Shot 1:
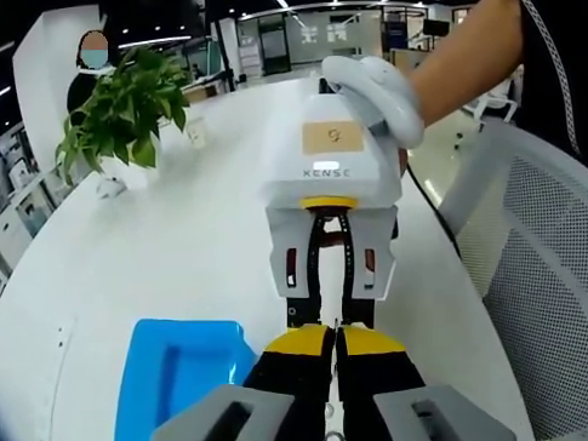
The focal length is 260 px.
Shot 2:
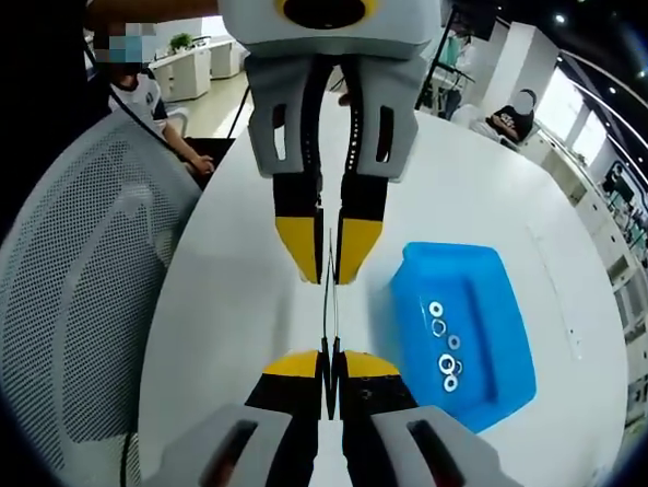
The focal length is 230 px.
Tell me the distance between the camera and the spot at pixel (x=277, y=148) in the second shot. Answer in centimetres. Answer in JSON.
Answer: {"value_cm": 10.2}
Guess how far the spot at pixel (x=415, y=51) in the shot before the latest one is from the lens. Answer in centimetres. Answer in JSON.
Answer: {"value_cm": 373.4}
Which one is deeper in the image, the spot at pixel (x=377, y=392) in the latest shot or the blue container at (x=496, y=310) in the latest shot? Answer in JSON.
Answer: {"value": "blue container at (x=496, y=310) in the latest shot"}
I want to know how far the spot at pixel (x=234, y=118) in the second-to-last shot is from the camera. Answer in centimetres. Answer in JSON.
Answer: {"value_cm": 90.9}
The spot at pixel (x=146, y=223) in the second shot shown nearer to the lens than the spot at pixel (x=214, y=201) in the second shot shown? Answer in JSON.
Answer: {"value": true}
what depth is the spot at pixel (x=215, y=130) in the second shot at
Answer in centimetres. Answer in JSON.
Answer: {"value_cm": 174.6}
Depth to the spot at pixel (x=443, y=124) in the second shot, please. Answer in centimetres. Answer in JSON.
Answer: {"value_cm": 56.4}
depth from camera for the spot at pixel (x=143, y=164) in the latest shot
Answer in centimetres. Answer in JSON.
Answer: {"value_cm": 18.6}
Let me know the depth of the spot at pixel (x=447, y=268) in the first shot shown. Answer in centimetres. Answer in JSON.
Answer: {"value_cm": 25.2}
